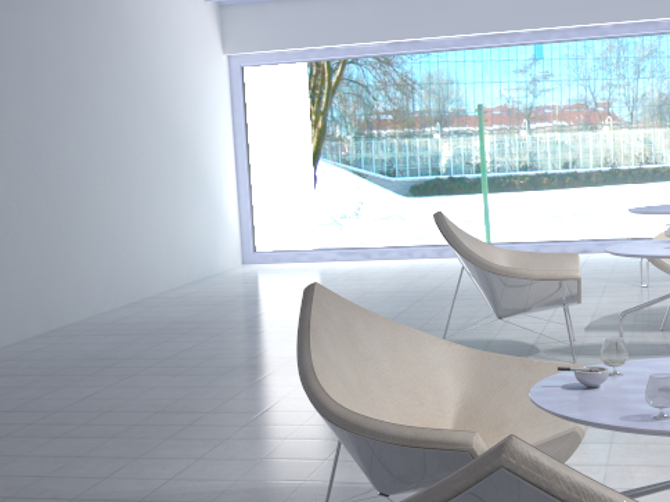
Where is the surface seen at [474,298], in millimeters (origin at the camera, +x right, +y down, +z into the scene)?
(972, 331, 8587)

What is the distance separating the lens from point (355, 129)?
1320 centimetres

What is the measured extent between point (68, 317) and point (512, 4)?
4924 millimetres

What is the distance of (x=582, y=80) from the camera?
41.1 feet

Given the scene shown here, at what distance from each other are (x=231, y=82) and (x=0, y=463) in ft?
24.7

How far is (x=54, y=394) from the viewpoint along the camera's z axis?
236 inches

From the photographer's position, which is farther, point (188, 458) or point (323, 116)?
point (323, 116)

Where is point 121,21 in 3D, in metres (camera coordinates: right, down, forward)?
(-1.64, -1.76, 9.50)

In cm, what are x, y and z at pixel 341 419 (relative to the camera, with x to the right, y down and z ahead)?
(2, 42, 301)

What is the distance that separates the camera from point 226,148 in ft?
38.1

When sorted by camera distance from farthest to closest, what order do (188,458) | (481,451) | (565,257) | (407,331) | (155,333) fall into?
(155,333) > (565,257) > (188,458) > (407,331) > (481,451)

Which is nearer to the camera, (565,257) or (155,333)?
(565,257)

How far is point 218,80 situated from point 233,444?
713 cm

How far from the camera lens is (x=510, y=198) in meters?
12.8

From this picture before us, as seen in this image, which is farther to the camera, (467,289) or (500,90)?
(500,90)

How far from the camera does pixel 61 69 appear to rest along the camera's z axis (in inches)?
336

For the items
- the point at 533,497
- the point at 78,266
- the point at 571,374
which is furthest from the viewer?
the point at 78,266

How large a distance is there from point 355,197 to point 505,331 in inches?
249

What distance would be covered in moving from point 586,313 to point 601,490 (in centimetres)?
610

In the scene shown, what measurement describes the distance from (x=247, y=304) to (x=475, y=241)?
273cm

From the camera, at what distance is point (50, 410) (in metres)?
5.63

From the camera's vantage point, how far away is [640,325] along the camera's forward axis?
7016 millimetres

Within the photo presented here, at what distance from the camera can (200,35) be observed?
11.1 meters
